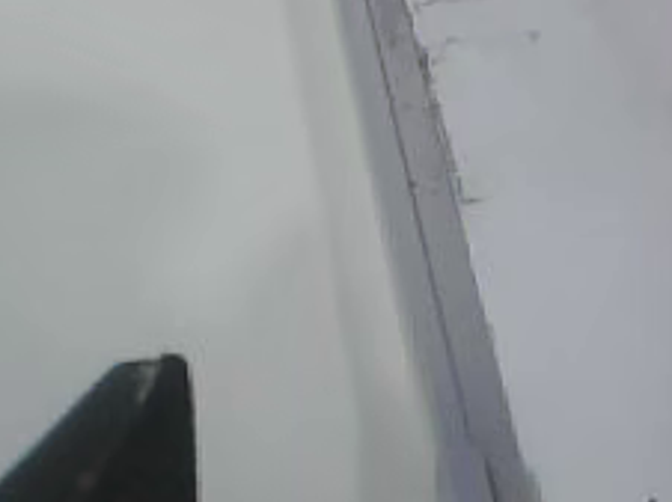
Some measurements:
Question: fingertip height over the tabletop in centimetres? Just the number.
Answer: 19.9

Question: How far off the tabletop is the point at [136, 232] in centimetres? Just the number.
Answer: 0.0

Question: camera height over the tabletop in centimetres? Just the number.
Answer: 31.3

